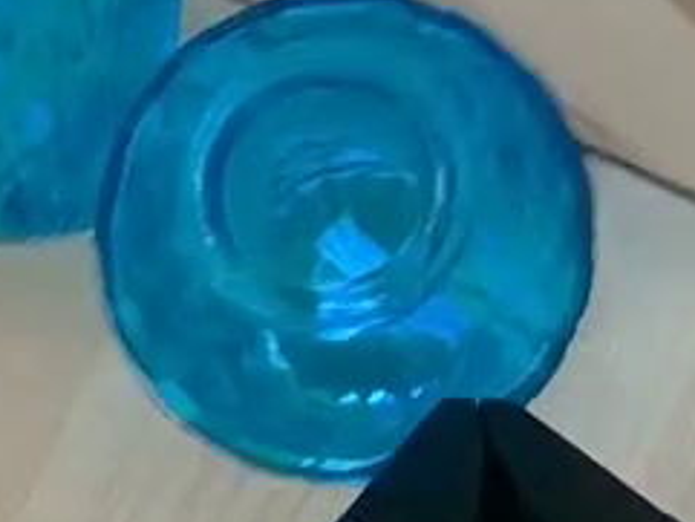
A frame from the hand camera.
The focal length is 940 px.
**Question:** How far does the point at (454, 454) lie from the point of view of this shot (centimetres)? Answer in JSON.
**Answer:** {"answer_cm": 8.7}

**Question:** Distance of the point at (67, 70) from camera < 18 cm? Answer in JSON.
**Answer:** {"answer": true}

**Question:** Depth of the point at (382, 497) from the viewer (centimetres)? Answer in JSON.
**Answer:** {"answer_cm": 7.8}

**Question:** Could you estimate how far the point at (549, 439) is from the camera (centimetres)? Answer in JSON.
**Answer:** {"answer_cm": 9.1}

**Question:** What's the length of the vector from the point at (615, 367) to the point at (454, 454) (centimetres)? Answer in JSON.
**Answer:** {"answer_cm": 11.6}

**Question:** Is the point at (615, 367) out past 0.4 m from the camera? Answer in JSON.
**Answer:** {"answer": false}

